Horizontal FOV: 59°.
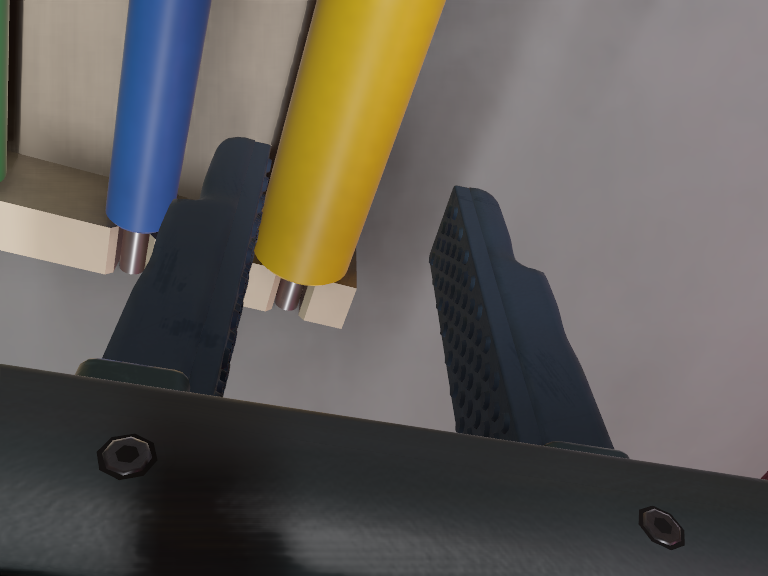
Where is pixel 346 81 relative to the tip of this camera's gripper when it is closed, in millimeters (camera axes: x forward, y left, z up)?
(25, 3, 35)

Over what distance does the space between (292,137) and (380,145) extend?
25 mm

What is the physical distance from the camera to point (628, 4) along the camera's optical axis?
0.208 m

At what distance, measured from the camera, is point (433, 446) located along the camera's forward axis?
0.067 m

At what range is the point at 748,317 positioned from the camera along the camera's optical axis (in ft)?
0.928

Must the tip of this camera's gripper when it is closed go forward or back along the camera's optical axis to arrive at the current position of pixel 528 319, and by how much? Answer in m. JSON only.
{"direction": "back", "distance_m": 0.039}

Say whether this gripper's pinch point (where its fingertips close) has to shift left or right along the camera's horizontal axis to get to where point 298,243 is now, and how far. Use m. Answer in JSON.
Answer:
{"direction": "left", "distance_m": 0.019}

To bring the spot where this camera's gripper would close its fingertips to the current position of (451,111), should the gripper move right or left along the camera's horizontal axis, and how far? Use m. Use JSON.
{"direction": "right", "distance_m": 0.029}

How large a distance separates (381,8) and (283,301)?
0.104m

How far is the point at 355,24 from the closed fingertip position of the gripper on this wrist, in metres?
0.049

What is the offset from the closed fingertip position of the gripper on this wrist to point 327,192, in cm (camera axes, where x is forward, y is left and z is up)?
(4.3, 1.0, 0.8)

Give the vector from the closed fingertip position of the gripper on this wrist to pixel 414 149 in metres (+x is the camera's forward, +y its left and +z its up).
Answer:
(0.081, -0.017, 0.028)

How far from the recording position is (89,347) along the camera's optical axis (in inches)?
10.96

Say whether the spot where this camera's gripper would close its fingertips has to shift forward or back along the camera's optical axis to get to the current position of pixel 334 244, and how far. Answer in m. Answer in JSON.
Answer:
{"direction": "forward", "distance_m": 0.055}

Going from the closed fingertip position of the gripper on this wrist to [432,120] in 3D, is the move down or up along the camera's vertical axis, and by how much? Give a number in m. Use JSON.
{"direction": "up", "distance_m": 0.037}

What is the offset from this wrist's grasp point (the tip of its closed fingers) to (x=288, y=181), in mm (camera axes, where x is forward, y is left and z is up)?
(45, 21, 12)

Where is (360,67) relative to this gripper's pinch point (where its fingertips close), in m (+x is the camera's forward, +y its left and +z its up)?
(0.022, -0.001, 0.037)

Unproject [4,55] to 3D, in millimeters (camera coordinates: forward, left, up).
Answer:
(184, 102, 63)

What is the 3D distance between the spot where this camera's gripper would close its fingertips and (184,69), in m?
0.068

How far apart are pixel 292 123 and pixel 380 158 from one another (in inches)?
1.04
